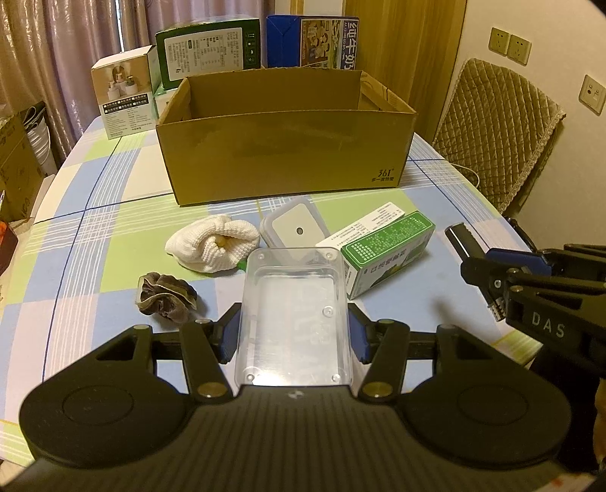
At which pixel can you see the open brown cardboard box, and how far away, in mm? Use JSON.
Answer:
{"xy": [284, 151], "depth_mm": 339}

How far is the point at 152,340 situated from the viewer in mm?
84

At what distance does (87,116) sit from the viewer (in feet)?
3.780

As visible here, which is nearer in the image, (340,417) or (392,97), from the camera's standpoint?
(340,417)

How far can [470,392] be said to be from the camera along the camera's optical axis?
0.052 meters

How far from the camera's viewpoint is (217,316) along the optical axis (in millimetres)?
266

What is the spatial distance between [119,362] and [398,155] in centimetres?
40.0

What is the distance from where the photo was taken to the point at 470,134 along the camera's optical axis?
31.44 inches

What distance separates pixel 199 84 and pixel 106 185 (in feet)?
0.787

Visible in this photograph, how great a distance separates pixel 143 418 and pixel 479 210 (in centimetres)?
49.6

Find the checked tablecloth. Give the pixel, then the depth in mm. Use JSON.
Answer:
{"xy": [75, 242], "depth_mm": 317}

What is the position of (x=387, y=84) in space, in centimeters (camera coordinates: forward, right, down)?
(82.1, 30.3, -53.1)

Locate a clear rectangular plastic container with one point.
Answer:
[294, 314]

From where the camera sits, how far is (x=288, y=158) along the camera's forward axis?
13.63 inches

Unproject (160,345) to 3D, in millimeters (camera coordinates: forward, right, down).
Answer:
(87, -49, 37)

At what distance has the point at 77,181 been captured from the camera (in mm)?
412

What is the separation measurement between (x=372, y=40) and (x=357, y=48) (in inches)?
2.34

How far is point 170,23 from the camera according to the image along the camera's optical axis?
99.1cm

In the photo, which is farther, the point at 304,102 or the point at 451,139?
the point at 451,139

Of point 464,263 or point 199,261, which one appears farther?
point 199,261
